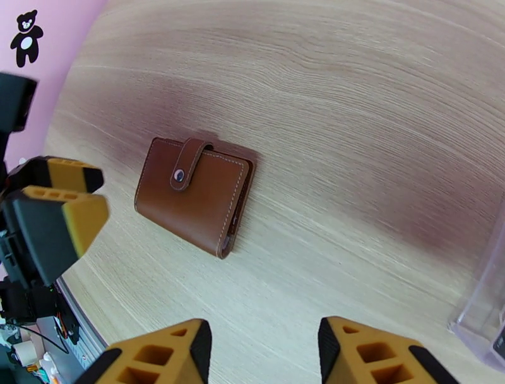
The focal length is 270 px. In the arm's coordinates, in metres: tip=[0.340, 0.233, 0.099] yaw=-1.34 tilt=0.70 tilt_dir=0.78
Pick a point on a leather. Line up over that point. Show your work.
Leather: at (197, 203)
Going straight down, the gripper lands at: (322, 282)
Error right in the image ≈ -0.088 m
Error up in the image ≈ 0.057 m
Image right, in the arm's axes = (cos(yaw), sin(yaw)) = (cos(-1.34), sin(-1.34)) = (0.229, -0.973)
Image up, in the arm's axes = (-sin(yaw), cos(yaw)) = (0.973, 0.229)
Move = error right · image right + error up · image up = -0.088 · (0.229, -0.973) + 0.057 · (0.973, 0.229) = (0.035, 0.099) m
Target = tip + move = (0.340, 0.233) + (0.035, 0.099) = (0.375, 0.332) m
Distance to move = √(0.035² + 0.099²) = 0.105 m
Lined up to begin with (within 0.02 m)? 0.105 ≥ 0.02, so no
